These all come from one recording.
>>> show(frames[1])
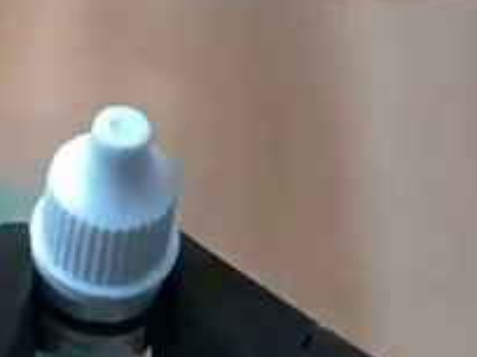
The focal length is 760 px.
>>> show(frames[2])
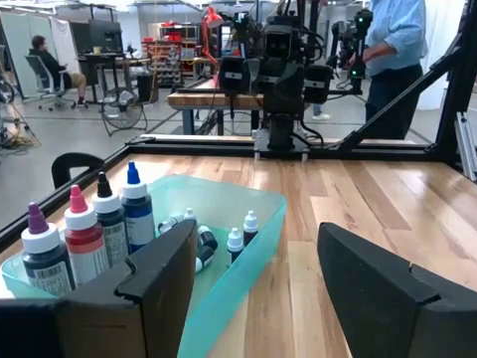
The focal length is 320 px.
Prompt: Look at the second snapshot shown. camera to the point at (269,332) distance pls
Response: 28.8 centimeters.

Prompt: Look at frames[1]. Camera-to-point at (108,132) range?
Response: Depth: 7.9 centimeters.

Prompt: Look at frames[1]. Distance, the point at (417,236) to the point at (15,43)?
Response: I get 13.0 centimeters.

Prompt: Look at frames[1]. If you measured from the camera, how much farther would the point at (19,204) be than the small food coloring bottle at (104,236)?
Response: About 12.5 centimeters further away.

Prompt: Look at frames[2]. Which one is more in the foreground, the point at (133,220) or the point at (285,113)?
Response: Closer: the point at (133,220)

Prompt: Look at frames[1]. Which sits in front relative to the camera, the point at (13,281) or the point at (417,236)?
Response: That would be the point at (13,281).

